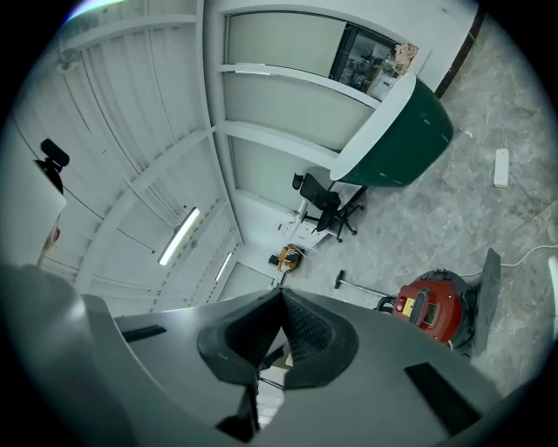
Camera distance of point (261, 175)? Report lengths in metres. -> 2.73
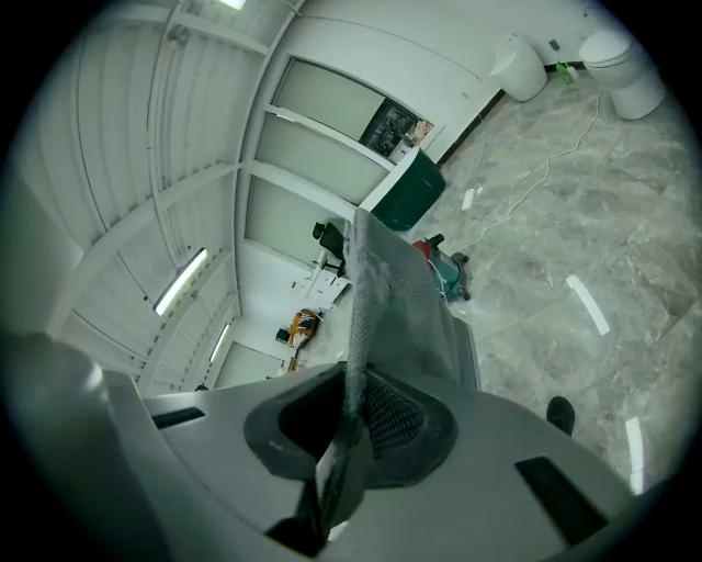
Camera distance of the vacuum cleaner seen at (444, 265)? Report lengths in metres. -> 0.94
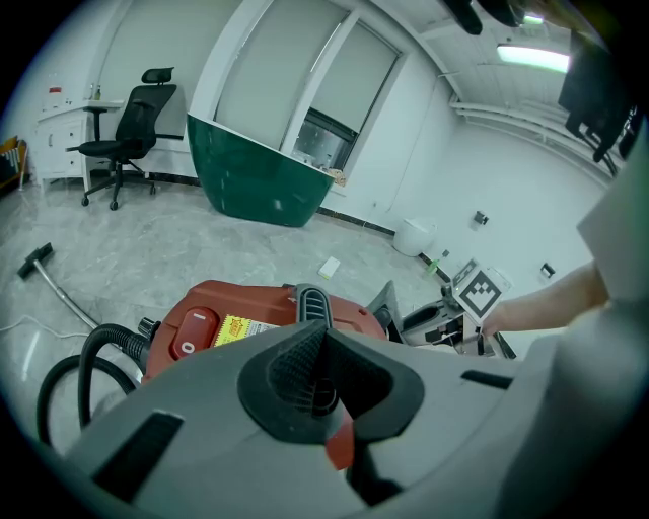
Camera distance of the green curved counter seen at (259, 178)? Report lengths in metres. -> 0.92
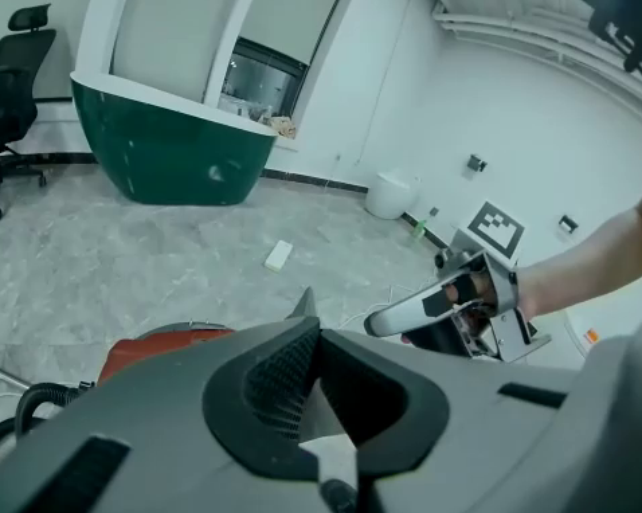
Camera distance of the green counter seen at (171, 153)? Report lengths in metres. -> 0.79
